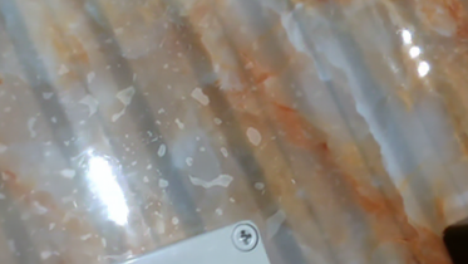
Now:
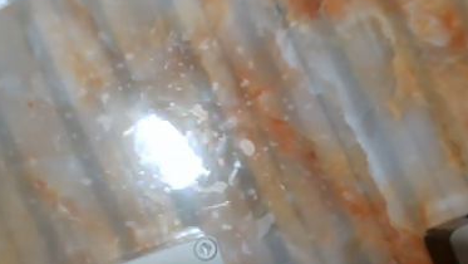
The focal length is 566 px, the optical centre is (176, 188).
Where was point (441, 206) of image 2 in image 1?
[457, 202]
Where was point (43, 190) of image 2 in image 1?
[13, 183]
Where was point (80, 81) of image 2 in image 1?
[61, 56]
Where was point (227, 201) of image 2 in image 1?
[233, 197]
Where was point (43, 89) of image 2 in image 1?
[15, 64]
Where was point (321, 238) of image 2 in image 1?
[337, 238]
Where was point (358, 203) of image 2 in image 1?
[373, 198]
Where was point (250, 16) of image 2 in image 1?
out of view
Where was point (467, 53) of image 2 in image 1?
out of view
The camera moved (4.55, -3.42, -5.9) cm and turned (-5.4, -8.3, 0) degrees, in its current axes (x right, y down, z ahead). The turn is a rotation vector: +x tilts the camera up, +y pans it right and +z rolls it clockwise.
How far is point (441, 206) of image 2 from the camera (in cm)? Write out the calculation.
Same point in image 1: (457, 202)
Lens distortion: small
Corrected for the turn = (457, 202) rotated by (5.4, 8.3, 0) degrees = (569, 147)
Parallax in x = 569 - 441 = 128 px
Pixels from centre = 569 - 176 = 393 px
Depth = (focal length · move right - pixels from centre · move ahead) / parallax = (566 · 4.55 - 393 · (-5.9)) / 128 = (2575.3 - (-2318.7)) / 128 = 4894 / 128 = 38.2 cm
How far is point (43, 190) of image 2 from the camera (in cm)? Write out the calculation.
Same point in image 1: (13, 183)
Lens distortion: small
Corrected for the turn = (13, 183) rotated by (5.4, 8.3, 0) degrees = (98, 130)
Parallax in y = 130 - 190 = -60 px
Pixels from centre = 130 - 188 = -58 px
Depth = (focal length · move down - pixels from centre · move ahead) / parallax = (566 · (-3.42) - (-58) · (-5.9)) / (-60) = (-1935.72 - 342.2) / (-60) = -2277.92 / (-60) = 38.0 cm
